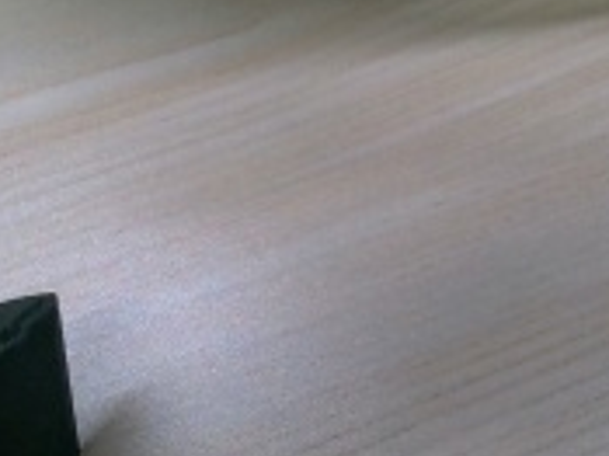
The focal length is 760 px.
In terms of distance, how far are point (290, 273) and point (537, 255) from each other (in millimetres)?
37

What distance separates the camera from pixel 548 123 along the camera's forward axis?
4.75 inches

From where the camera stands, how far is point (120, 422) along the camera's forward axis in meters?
0.10

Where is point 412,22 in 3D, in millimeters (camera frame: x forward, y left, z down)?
(134, -19, -36)

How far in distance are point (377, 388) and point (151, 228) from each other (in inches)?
1.68

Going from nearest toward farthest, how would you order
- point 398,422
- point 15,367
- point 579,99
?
1. point 15,367
2. point 398,422
3. point 579,99

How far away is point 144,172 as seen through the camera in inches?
4.84

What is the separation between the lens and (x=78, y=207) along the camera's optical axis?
0.12m

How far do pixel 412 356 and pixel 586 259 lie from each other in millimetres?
30

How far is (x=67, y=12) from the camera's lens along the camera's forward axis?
141mm

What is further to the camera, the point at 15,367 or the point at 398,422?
the point at 398,422

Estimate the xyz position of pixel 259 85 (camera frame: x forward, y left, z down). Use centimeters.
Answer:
(12.9, 0.7, -2.4)

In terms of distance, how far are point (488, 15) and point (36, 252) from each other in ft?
0.28

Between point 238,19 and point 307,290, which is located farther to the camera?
point 238,19

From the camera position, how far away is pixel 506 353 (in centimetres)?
10.2

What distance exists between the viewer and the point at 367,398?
3.98 inches

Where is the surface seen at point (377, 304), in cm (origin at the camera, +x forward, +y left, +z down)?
(10.8, -1.1, 1.1)

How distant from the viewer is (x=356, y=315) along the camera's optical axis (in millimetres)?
107

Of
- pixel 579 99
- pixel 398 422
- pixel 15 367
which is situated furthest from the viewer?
pixel 579 99

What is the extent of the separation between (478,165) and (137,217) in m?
0.05

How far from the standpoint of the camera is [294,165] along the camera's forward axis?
0.12 m

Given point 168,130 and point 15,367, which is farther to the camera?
point 168,130

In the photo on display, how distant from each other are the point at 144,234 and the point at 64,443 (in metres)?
0.04
